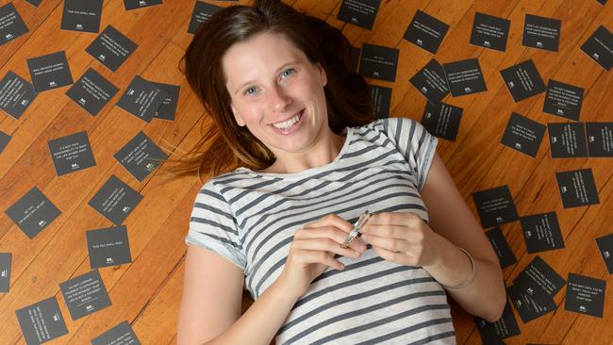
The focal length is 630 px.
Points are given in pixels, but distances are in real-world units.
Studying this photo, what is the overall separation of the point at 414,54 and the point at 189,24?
76cm

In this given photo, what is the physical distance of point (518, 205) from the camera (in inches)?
80.6

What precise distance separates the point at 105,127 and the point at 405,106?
0.97 meters

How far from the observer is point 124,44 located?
2.05m

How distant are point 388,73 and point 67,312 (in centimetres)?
125

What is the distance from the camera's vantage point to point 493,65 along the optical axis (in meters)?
2.15

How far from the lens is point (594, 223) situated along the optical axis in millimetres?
2039

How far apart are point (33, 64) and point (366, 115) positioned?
106 centimetres

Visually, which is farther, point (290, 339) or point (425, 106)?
point (425, 106)

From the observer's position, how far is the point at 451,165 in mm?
2076

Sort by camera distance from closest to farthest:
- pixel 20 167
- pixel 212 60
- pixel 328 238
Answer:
1. pixel 328 238
2. pixel 212 60
3. pixel 20 167

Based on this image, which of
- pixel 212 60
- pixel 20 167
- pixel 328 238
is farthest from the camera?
pixel 20 167

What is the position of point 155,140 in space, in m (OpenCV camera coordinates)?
(-0.48, -0.10, 2.00)

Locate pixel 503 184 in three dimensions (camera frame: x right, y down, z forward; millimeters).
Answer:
(639, 38, 2062)

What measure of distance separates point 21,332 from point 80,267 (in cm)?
25

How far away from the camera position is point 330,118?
192 centimetres

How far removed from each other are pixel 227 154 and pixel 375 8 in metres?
0.73

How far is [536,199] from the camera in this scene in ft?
6.74

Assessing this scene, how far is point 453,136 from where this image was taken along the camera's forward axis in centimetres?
209

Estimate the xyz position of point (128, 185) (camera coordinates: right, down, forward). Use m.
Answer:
(-0.55, 0.04, 1.96)

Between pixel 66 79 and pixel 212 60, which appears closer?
pixel 212 60

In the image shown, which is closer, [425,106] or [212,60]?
[212,60]

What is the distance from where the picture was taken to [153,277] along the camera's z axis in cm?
191
